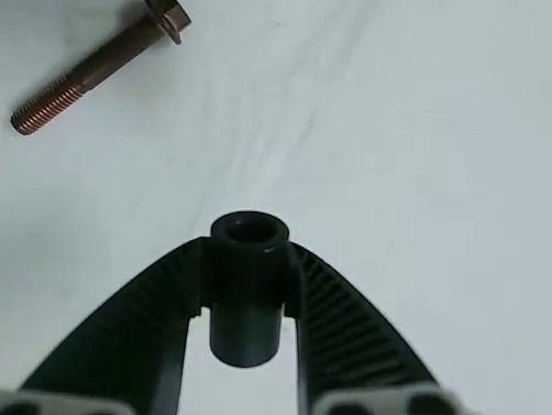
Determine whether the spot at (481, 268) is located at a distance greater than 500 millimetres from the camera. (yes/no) no
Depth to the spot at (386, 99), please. Roughly 200 millimetres from the viewpoint.
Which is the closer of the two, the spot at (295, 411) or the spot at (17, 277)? The spot at (17, 277) is the nearer one.
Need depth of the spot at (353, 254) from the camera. Estimated at 216 millimetres.
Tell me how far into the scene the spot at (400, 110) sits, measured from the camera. The camera is 202 millimetres from the spot at (400, 110).
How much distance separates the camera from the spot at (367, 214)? That's 212 millimetres.
